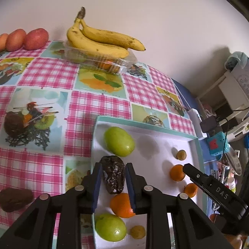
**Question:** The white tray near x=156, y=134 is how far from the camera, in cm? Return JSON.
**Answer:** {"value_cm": 23.8}

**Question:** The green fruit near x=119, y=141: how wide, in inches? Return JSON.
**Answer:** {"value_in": 2.0}

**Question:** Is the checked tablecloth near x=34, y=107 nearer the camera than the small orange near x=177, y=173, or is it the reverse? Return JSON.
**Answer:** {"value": "checked tablecloth"}

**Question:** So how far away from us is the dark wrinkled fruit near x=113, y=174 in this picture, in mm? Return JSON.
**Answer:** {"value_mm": 148}

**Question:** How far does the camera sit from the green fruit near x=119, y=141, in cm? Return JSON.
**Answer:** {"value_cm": 16.4}

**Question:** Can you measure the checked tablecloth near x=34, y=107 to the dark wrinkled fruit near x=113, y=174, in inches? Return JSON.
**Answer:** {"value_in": 6.7}

